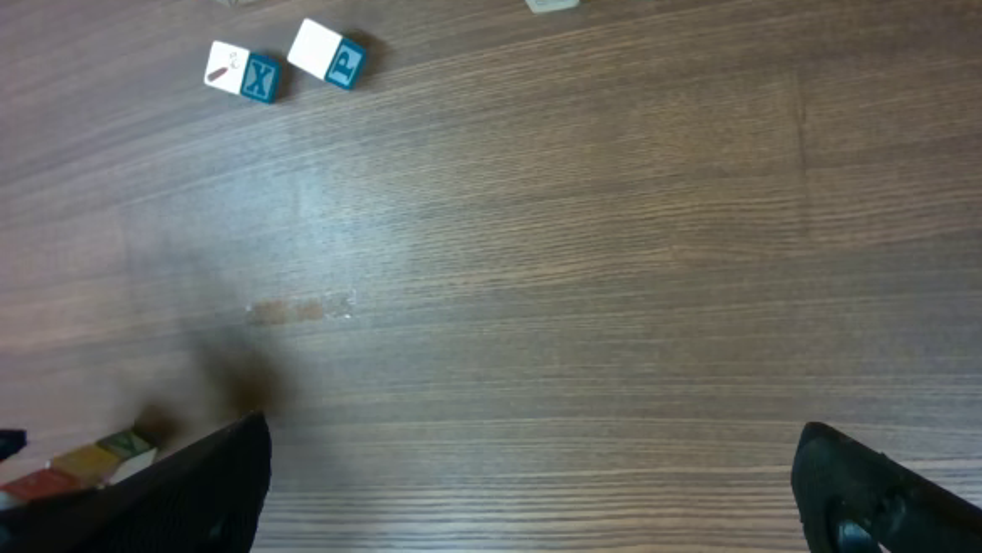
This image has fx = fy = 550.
The arm's lateral step to align the jaws with the cube at <326, 54> is 13.0cm left.
The up/down move of the end effector in its own frame that lines it up with the cube at <326, 54> is 4.1cm up.
The z-distance from the camera to the cube at <326, 54> is 33.9cm.
